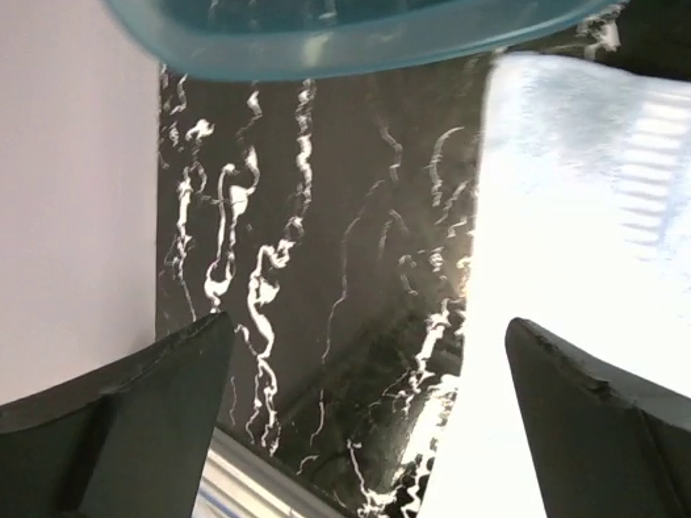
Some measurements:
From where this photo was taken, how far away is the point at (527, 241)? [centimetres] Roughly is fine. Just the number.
23

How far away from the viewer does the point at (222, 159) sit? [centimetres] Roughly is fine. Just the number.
32

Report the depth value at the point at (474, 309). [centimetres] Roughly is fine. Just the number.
26

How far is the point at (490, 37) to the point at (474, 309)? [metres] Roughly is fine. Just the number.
0.15

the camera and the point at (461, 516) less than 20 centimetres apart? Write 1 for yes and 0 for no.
0

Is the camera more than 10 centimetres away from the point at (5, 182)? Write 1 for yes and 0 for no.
1

